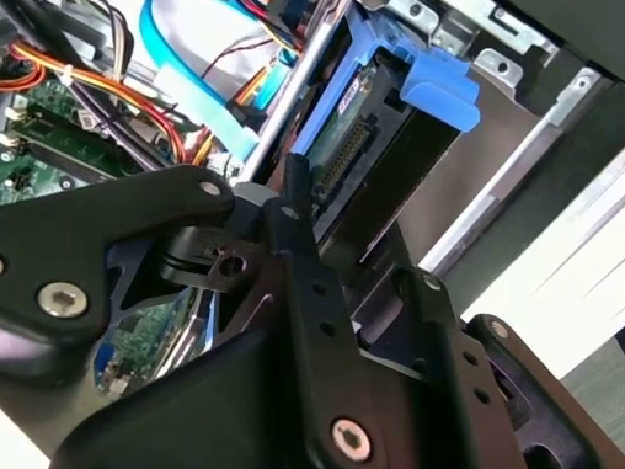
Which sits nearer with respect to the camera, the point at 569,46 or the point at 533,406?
the point at 533,406

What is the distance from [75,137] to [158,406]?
0.294 metres

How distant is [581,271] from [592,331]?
0.233 ft

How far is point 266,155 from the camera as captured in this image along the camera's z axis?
0.190 meters

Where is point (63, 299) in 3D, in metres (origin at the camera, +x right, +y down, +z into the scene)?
(-0.035, 0.009, 0.067)

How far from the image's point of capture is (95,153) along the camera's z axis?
1.013 feet

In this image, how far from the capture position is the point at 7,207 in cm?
7.7

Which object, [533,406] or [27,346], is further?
[533,406]

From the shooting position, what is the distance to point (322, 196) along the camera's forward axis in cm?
14.1

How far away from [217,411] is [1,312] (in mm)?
31

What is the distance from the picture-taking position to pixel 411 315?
0.115m

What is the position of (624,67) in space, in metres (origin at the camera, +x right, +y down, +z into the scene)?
(0.094, -0.051, 0.150)

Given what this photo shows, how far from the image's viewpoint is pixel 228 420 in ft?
0.219

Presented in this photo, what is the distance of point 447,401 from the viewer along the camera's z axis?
85 millimetres

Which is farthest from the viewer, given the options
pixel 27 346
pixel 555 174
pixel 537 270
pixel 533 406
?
pixel 537 270

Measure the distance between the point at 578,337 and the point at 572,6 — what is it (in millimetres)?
378

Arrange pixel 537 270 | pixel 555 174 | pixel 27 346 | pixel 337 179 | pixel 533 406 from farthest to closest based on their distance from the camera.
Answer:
pixel 537 270 → pixel 555 174 → pixel 337 179 → pixel 533 406 → pixel 27 346

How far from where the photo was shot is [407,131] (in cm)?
13.0

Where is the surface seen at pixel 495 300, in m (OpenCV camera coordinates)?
(0.156, 0.057, 0.422)

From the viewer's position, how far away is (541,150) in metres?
0.170

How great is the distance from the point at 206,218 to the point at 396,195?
0.184 feet

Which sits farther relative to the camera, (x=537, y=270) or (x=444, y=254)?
(x=537, y=270)

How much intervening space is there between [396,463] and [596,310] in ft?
1.391
